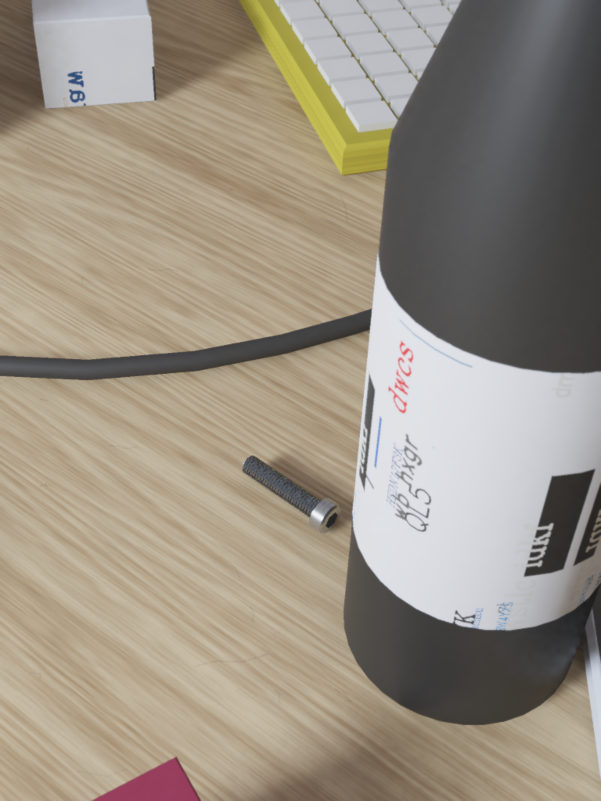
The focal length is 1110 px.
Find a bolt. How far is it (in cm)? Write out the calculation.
Pixel: (294, 494)
Endpoints: (244, 462), (335, 523)
Span in pixels = √((335 − 244)² + (523 − 462)²) = 110 px
Real span ≈ 3.2 cm
Depth = focal length × real span / span in pixels = 1110 × 3.2 / 110 = 32.3 cm
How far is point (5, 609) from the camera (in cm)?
28.6
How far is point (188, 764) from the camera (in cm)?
25.7
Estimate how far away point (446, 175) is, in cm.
17.5
